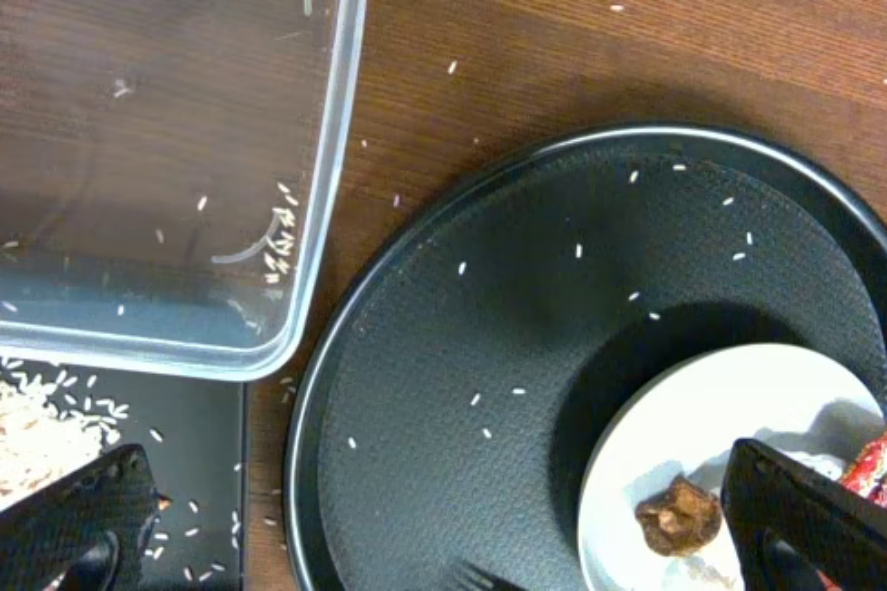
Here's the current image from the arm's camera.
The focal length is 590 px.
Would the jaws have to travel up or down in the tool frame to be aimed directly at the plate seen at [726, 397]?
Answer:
Down.
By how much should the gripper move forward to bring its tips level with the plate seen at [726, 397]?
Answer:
18.8 cm.
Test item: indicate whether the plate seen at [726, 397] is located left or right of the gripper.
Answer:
Right.
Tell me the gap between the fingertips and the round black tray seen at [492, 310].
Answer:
20.4 cm.
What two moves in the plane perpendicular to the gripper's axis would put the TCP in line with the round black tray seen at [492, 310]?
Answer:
2.5 cm right / 7.9 cm down.
